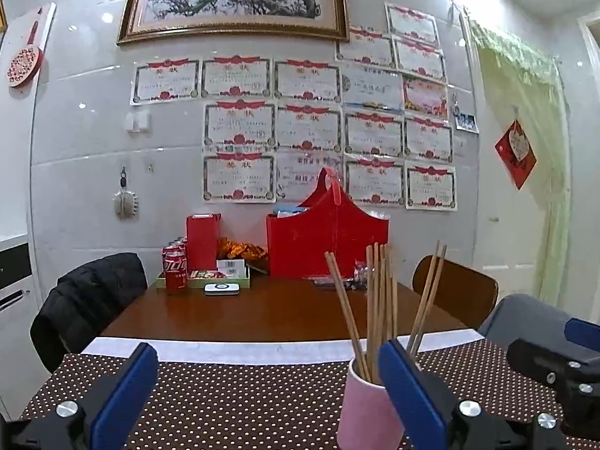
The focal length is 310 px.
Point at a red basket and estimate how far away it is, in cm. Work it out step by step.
Location: (334, 224)
Endpoints: (277, 277), (354, 203)
Apparent span = √((354 - 277)² + (277 - 203)²) = 107 px
True span ≈ 35.2 cm
Depth = focal length × true span / apparent span = 310 × 35.2 / 107 = 102.0 cm
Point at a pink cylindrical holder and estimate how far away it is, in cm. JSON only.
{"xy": [370, 433], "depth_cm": 27.7}
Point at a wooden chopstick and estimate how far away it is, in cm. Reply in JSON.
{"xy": [359, 364], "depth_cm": 32.6}
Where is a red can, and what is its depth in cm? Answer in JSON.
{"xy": [174, 258], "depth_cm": 84.2}
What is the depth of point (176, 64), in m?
1.010
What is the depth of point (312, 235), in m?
0.988
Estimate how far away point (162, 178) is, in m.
1.113
